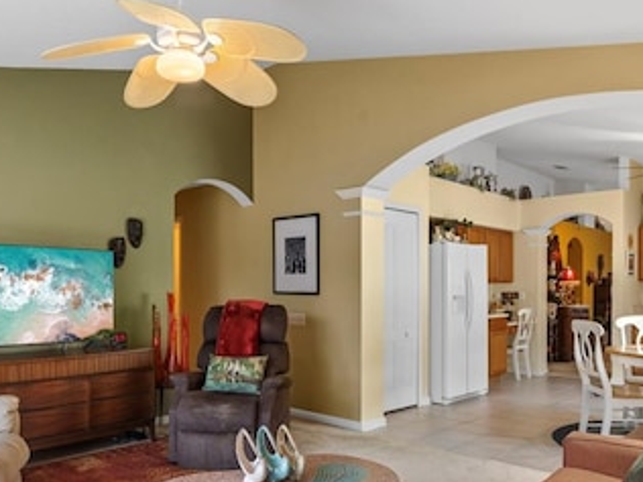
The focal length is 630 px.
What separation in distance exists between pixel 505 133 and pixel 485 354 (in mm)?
2443

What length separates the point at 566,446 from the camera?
2695mm

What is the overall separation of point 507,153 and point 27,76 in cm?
588

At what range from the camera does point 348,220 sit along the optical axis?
5.24m

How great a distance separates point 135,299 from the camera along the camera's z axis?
5.18 metres

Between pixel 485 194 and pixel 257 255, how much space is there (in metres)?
3.30

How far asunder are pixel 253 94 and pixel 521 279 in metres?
6.46

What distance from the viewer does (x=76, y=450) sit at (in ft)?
14.0

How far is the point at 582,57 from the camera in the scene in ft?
13.8

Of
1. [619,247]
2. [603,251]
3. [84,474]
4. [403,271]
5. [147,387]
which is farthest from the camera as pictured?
[603,251]

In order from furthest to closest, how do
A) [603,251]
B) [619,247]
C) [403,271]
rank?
1. [603,251]
2. [619,247]
3. [403,271]

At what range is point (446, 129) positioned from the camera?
4.73 meters

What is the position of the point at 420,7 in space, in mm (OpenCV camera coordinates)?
(534, -1293, 3711)

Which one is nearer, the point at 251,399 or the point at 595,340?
the point at 251,399

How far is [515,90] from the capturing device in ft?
14.5

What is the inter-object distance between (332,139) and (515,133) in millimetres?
2642

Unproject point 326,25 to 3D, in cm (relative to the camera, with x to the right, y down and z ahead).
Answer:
(1, -134, 409)

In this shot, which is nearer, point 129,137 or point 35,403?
point 35,403

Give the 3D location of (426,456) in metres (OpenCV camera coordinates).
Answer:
(0.72, 1.52, 4.35)

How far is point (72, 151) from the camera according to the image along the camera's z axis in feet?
16.0

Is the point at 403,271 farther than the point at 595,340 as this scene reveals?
Yes

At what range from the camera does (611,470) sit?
99.6 inches

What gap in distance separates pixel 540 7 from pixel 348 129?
197cm
